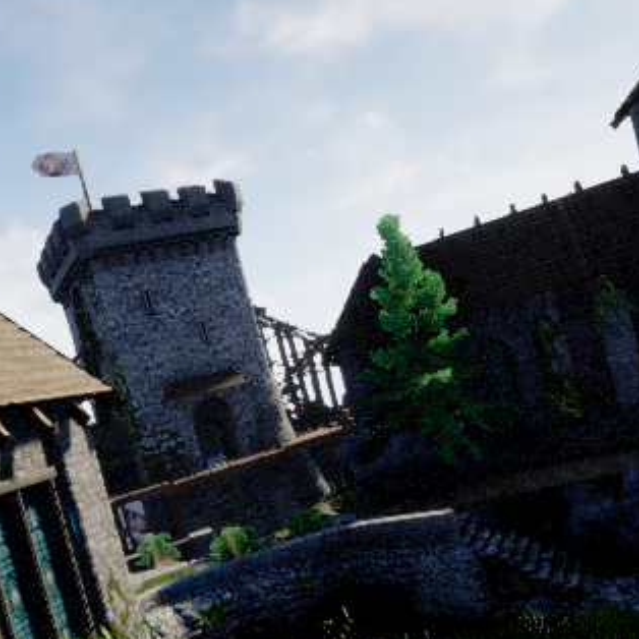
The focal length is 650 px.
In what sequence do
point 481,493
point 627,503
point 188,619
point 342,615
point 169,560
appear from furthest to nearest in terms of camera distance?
point 169,560 → point 481,493 → point 627,503 → point 342,615 → point 188,619

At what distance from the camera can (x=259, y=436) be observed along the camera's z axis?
135ft

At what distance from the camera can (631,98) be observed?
27543 millimetres

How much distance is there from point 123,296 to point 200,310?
501 cm

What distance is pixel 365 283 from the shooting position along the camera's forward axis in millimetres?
28504

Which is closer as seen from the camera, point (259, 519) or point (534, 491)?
point (534, 491)

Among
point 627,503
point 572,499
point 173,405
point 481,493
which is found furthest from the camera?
point 173,405

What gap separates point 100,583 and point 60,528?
144cm

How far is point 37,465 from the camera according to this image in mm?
11251

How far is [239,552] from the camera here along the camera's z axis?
18.9 m

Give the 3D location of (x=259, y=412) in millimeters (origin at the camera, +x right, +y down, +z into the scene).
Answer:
(-3996, 6086, 41488)

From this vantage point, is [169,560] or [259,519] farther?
[259,519]

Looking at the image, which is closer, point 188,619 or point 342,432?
point 188,619

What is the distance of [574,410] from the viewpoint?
2556 cm

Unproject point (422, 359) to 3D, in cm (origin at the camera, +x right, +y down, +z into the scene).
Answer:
(342, 161, 2428)

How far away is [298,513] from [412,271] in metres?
9.67

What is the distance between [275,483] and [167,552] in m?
17.1

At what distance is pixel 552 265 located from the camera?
26.2 meters

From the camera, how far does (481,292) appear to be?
2653cm

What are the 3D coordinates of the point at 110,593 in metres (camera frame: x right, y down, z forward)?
(-4.14, 5.47, 11.81)

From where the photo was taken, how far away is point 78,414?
1226cm

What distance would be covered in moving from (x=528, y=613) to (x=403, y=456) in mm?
8072

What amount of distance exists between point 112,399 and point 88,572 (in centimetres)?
385
